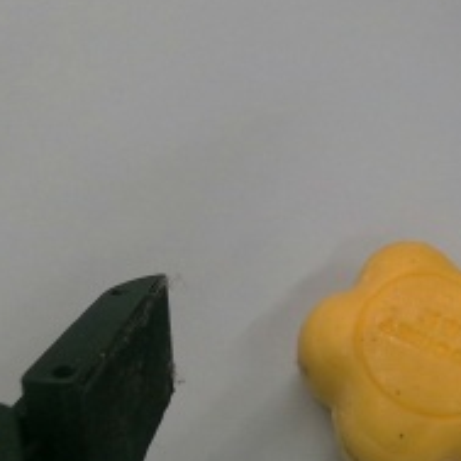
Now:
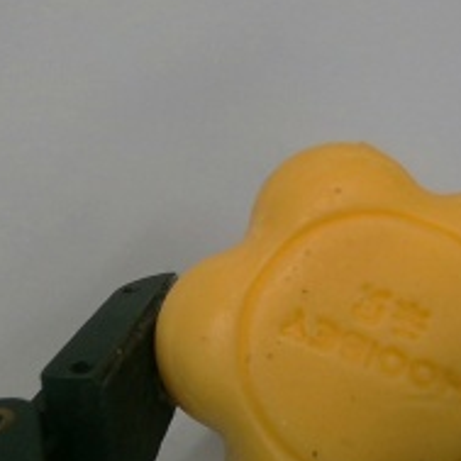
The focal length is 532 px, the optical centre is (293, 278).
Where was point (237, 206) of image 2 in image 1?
[226, 260]
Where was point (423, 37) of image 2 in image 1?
[389, 113]
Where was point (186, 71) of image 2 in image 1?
[181, 144]
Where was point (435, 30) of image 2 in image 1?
[400, 107]
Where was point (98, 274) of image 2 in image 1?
hidden
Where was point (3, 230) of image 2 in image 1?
[15, 284]
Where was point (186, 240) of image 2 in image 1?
[179, 291]
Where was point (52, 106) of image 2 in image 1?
[62, 175]
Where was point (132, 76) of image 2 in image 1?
[134, 149]
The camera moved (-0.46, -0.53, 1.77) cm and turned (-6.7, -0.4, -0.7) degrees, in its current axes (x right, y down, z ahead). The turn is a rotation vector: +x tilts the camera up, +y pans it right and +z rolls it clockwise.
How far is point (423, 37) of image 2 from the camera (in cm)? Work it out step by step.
Match in image 1: (389, 113)
Lens distortion: small
Without the rotation = (389, 113) rotated by (6.7, 0.4, 0.7) degrees = (400, 43)
Shift in x = 400 − 423 = -23 px
Pixels from centre = 400 − 293 = 107 px
Depth = (focal length × move right − pixels from centre × move ahead) ÷ shift = (532 × (-0.46) − 107 × 1.77) ÷ (-23) = (-244.72 − 189.39) ÷ (-23) = -434.11 ÷ (-23) = 18.9 cm
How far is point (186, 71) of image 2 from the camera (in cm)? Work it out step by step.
Match in image 1: (181, 144)
Lens distortion: small
Without the rotation = (181, 144) rotated by (6.7, 0.4, 0.7) degrees = (183, 74)
Shift in x = 183 − 186 = -3 px, too small to triangulate
Estimated depth ≈ 18.3 cm
